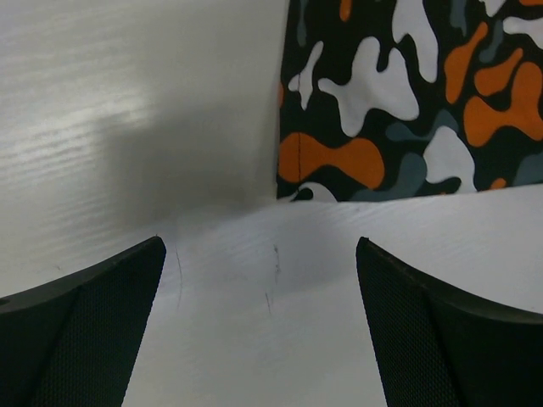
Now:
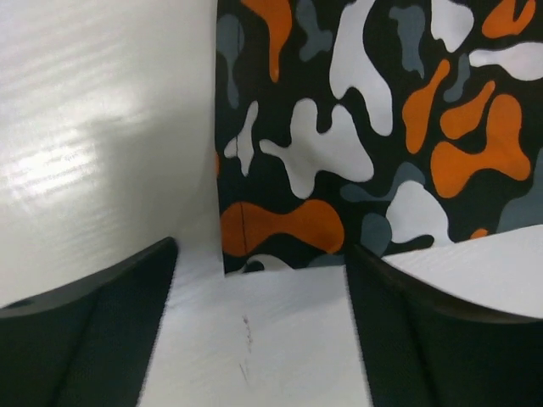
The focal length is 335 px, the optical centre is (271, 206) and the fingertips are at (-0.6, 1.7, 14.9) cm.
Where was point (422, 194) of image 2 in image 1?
[455, 140]
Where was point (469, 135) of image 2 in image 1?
[497, 94]
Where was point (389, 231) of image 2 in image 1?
[425, 170]
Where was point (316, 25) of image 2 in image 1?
out of view
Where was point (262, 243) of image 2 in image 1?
[313, 172]
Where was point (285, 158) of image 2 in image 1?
[340, 96]
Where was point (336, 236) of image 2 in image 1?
[377, 173]
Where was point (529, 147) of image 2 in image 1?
out of view
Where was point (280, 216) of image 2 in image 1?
[330, 150]
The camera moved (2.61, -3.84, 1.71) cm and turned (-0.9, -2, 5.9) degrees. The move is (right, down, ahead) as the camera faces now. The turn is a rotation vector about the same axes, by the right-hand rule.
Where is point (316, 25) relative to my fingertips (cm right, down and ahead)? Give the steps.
Same point in image 1: out of view, so can't triangulate
Depth by eye ≈ 13.5 cm
Right of the camera = (x - centre x) × depth / focal length = (316 - 271) × 13.5 / 335 = 1.8 cm
Down from the camera = (y - centre y) × depth / focal length = (25 - 206) × 13.5 / 335 = -7.3 cm
Offset = (right, down, depth) - fingertips = (1.8, -7.3, 13.5) - (-0.6, 1.7, 14.9) = (2.4, -9.0, -1.4) cm
Would the fingertips close on that exact spot? no
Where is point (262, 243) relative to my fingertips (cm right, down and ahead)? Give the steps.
Same point in image 1: (313, 172)
Lens distortion: small
Without the rotation = (313, 172) rotated by (0.9, 2, -5.9) degrees = (321, 162)
Disparity in y = 162 - 243 = -81 px
Pixels from centre = 162 - 206 = -44 px
Depth = (focal length × move down - pixels from centre × move ahead) / disparity = (335 × (-3.84) - (-44) × 1.71) / (-81) = (-1286.4 - (-75.24)) / (-81) = -1211.16 / (-81) = 15.0 cm
Right of the camera = (x - centre x) × depth / focal length = (262 - 271) × 15.0 / 335 = -0.4 cm
Down from the camera = (y - centre y) × depth / focal length = (243 - 206) × 15.0 / 335 = 1.7 cm
Offset = (right, down, depth) - fingertips = (-0.4, 1.7, 15.0) - (-0.6, 1.7, 14.9) = (0.2, 0.0, 0.1) cm
Would the fingertips close on that exact spot? yes
